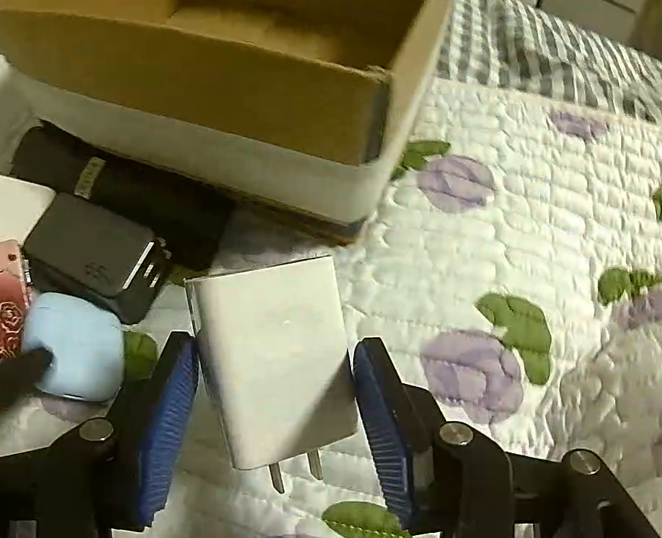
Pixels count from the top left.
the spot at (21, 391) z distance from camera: 13 cm
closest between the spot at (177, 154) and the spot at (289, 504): the spot at (289, 504)
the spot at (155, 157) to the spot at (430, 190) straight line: 15 cm
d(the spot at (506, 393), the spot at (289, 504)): 10 cm
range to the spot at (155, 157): 21 cm
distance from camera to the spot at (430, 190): 24 cm
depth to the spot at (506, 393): 18 cm
